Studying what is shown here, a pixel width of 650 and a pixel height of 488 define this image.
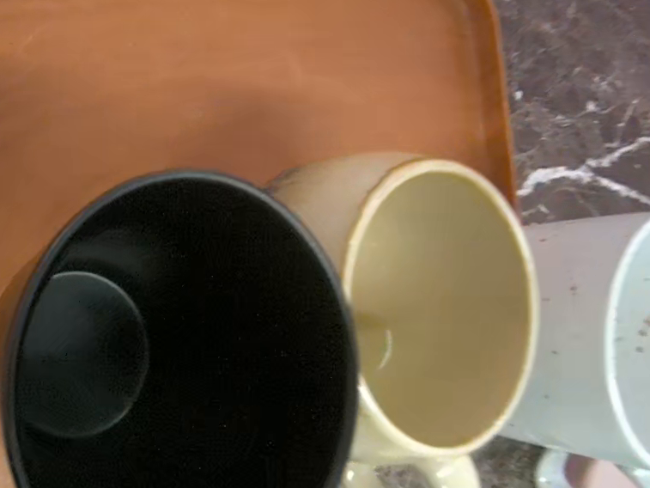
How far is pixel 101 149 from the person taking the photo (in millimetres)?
214

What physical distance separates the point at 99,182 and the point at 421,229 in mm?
118

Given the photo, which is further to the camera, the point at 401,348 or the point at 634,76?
the point at 634,76

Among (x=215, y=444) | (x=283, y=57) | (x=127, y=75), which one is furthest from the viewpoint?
(x=283, y=57)

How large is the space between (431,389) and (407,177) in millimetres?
78

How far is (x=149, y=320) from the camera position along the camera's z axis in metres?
0.20

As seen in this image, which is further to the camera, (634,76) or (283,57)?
(634,76)

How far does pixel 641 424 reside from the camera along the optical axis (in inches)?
11.20

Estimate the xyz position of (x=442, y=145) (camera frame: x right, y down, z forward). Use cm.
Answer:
(5.4, -4.6, 34.0)

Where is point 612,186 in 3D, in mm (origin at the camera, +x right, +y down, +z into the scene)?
(165, -30, 441)

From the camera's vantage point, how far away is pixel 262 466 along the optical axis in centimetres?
15.6

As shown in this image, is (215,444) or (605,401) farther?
(605,401)

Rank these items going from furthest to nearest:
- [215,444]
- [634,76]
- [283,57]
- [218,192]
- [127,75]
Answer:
[634,76] → [283,57] → [127,75] → [215,444] → [218,192]

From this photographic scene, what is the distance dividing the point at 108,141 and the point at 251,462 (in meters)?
0.13

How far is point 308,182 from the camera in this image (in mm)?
195

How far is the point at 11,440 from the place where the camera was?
0.311 ft

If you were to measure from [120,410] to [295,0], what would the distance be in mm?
191

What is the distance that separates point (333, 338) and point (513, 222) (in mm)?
91

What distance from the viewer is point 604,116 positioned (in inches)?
17.38

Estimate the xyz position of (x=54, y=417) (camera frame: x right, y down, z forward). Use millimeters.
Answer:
(-93, 57, 183)

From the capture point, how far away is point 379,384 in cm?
23.4

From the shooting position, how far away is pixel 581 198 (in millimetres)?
420

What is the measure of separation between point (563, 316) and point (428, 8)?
17.1cm
